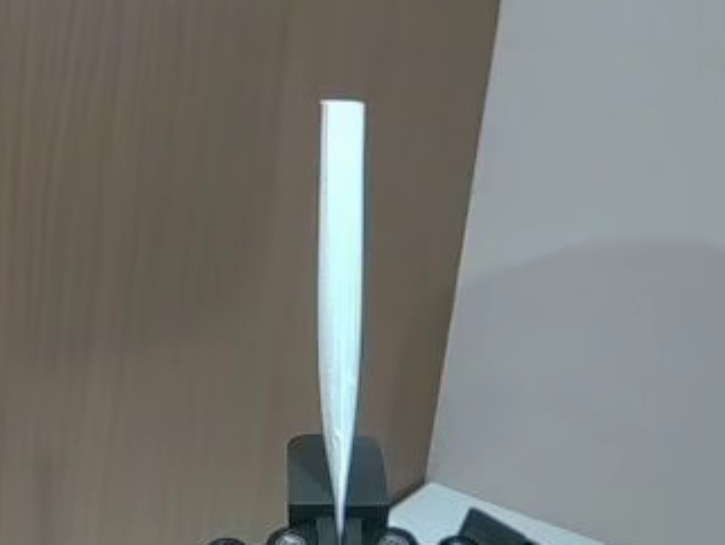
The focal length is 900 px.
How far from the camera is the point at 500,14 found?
2.071ft

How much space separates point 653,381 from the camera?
0.62 m

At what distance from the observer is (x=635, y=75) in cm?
59.0

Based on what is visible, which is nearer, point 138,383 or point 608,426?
point 138,383

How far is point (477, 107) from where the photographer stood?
0.64 m

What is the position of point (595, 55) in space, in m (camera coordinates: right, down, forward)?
(0.153, -0.144, 0.601)

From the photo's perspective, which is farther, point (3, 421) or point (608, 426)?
point (608, 426)

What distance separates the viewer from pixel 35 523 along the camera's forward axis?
0.35m

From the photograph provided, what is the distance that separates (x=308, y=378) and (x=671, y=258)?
0.848 ft

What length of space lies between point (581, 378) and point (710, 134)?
0.19 metres

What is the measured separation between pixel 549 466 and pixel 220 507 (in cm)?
29.3

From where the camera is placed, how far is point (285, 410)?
0.51m

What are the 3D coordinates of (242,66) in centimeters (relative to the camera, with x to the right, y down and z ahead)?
(-5.3, -9.0, 38.8)

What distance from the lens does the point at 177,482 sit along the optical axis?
0.43 metres

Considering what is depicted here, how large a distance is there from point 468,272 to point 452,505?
0.19m

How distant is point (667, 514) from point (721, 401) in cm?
9.4

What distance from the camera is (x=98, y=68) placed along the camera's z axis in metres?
0.31

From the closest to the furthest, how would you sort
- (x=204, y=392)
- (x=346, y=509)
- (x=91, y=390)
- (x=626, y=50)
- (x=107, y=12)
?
(x=346, y=509) → (x=107, y=12) → (x=91, y=390) → (x=204, y=392) → (x=626, y=50)

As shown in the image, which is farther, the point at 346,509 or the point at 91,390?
the point at 91,390

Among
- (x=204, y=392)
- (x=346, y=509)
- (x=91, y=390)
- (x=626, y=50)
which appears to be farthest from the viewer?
(x=626, y=50)

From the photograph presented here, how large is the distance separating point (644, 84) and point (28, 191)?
0.42m

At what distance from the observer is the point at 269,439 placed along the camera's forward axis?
0.50m

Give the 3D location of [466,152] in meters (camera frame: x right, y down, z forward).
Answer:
(0.073, -0.085, 0.642)
